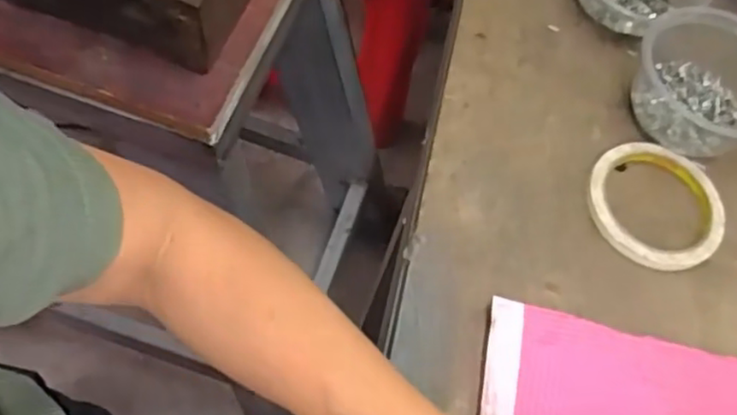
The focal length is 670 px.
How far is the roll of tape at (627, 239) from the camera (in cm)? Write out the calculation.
Opposite edges: (588, 206), (724, 206)
Real size ≈ 9.8 cm
Size in the image = 724 − 588 = 136 px
Depth = focal length × real size ÷ size in the image = 670 × 9.8 ÷ 136 = 48.3 cm
